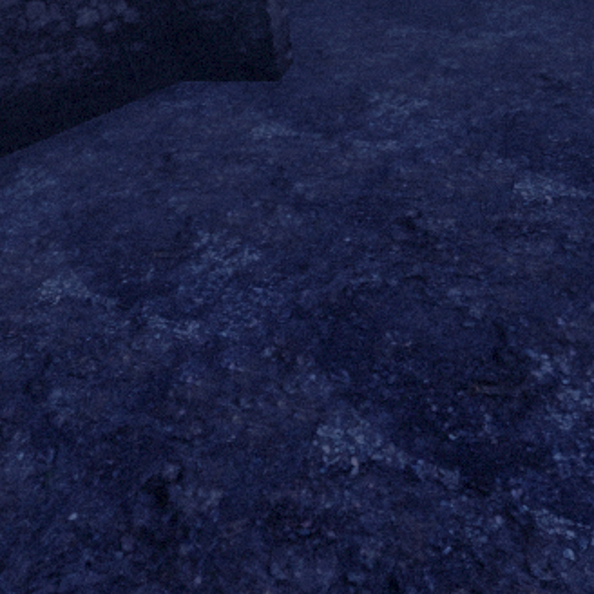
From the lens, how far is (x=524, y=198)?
222 inches

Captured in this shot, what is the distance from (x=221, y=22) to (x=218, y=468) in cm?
664

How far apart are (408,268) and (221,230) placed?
6.41 feet

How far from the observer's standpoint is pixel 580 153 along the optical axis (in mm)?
6079

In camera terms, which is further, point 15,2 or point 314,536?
point 15,2

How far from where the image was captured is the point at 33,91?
7820 mm

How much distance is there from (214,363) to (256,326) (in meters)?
0.49

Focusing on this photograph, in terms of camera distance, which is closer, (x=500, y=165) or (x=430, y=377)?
(x=430, y=377)

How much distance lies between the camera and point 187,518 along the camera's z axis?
141 inches

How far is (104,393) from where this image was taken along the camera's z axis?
4.45 m

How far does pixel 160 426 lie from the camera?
4.15 metres

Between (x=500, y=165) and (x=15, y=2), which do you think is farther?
(x=15, y=2)

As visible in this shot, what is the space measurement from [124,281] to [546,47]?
635cm

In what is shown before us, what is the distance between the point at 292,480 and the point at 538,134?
4.76 meters

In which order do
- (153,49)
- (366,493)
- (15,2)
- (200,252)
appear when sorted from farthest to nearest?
(153,49), (15,2), (200,252), (366,493)

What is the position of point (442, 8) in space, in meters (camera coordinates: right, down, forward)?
(2.30, -4.61, 9.71)

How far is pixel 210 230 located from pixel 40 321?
188cm

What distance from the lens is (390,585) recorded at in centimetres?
316

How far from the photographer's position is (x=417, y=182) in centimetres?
609

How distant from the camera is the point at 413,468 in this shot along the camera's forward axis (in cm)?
368

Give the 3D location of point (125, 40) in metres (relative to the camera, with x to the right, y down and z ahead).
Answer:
(-2.45, -3.62, 8.26)

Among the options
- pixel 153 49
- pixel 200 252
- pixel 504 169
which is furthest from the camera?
pixel 153 49

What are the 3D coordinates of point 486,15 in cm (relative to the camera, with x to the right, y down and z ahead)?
(283, -424, 920)
